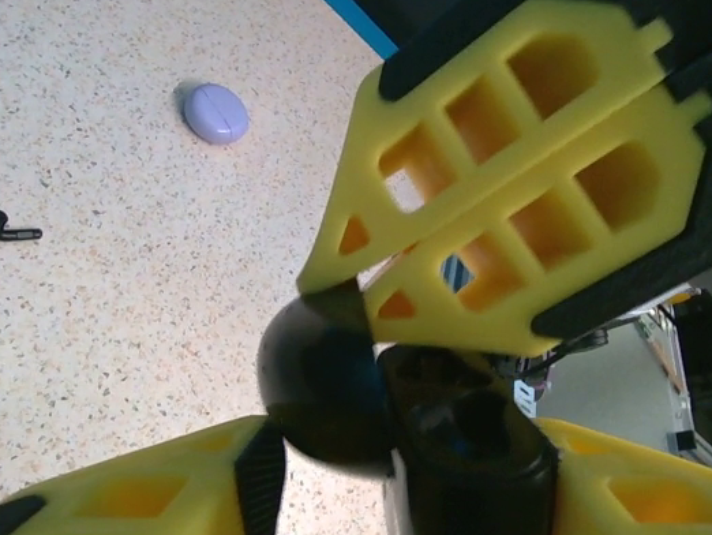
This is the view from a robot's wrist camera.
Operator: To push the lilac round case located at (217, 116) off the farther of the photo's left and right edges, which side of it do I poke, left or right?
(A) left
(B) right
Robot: (A) left
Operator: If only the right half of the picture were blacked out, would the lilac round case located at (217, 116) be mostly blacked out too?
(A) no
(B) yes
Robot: (A) no
